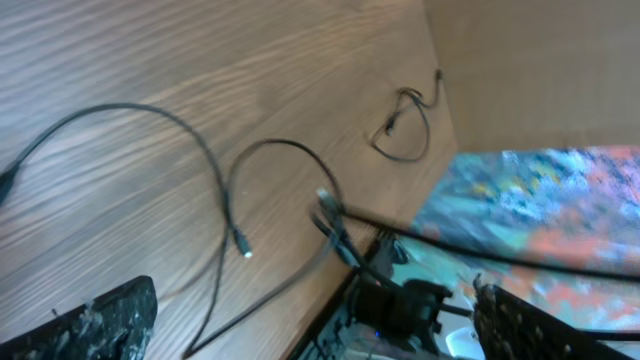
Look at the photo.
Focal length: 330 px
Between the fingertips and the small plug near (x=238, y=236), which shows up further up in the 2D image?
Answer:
the small plug near (x=238, y=236)
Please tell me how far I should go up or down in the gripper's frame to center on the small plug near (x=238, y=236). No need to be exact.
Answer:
down by 16 centimeters
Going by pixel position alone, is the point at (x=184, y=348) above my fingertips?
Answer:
no
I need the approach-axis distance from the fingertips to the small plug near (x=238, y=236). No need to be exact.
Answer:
25 centimeters
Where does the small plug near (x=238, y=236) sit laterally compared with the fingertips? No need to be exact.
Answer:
left by 10 centimeters
